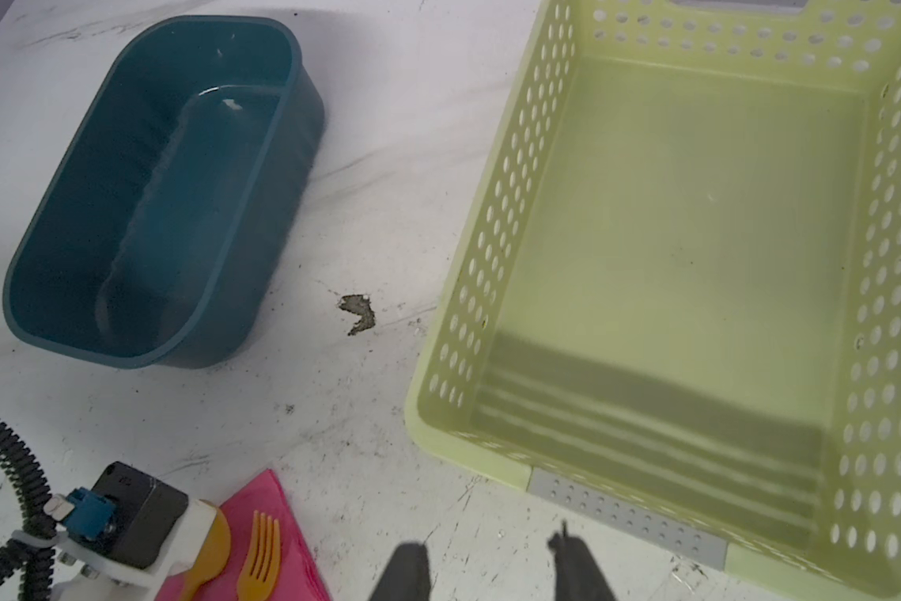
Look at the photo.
> Looking at this shot, is the teal tub located at (63, 198) on the right side of the fingertips? Answer yes or no.
no
> Toward which side edge of the image should the orange fork located at (260, 568) be moved to line up with the gripper?
right
> Measured from the camera's view, what's the offset of the green perforated basket located at (497, 214) from the orange fork located at (260, 568) in left/right, up/down and forward/back? In cm, please. Count left and up and forward as positive.
(-14.0, 19.5, -1.4)
